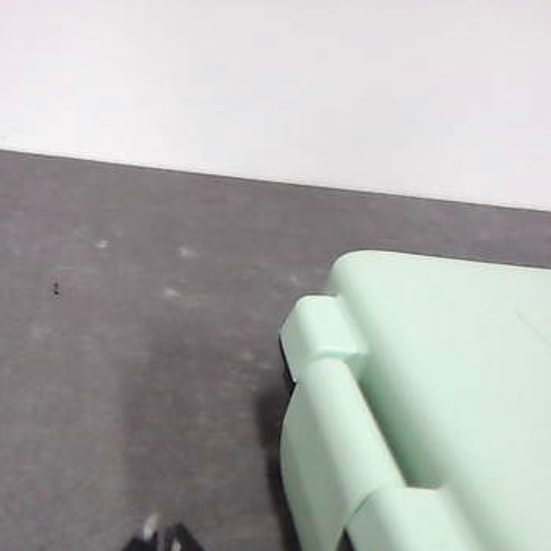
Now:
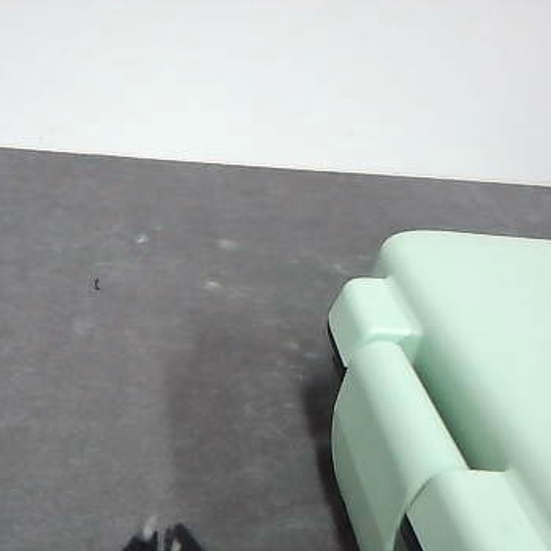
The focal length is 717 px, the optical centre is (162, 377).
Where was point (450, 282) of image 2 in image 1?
[397, 302]
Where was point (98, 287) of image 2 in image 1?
[58, 291]
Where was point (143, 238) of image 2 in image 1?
[104, 243]
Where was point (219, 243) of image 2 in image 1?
[179, 251]
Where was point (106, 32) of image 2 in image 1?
[73, 36]
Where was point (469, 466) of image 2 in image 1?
[406, 482]
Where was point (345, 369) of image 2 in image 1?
[294, 384]
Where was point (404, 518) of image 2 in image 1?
[344, 531]
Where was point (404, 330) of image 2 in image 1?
[351, 348]
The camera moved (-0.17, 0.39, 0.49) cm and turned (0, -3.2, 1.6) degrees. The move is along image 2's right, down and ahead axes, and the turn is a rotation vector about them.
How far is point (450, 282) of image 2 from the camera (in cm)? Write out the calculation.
Match in image 1: (397, 302)
Lens distortion: small
Without the rotation = (397, 302) rotated by (0, 3.2, -1.6) degrees = (440, 293)
Disparity in y = 293 - 282 = 11 px
Pixels from centre = 293 - 377 = -84 px
Depth = (focal length * move down - pixels from centre * move ahead) / disparity = (717 * 0.39 - (-84) * 0.49) / 11 = (279.63 - (-41.16)) / 11 = 320.79 / 11 = 29.2 cm
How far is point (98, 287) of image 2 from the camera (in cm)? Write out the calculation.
Match in image 1: (58, 291)
Lens distortion: small
Without the rotation = (58, 291) rotated by (0, 3.2, -1.6) degrees = (96, 294)
Disparity in y = 294 - 287 = 7 px, too small to triangulate
Depth by eye ≈ 45.5 cm
